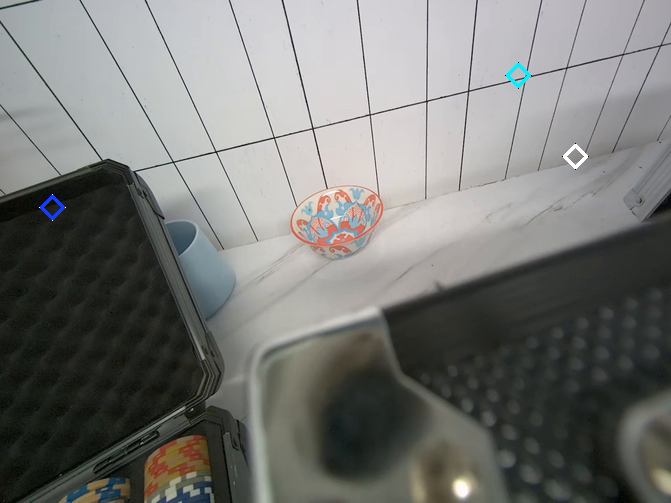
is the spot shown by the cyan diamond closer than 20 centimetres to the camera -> No
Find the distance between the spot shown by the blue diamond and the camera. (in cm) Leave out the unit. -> 23.9
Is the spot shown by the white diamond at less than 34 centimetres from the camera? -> No
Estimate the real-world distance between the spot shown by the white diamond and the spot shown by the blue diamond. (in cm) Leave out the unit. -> 66.7
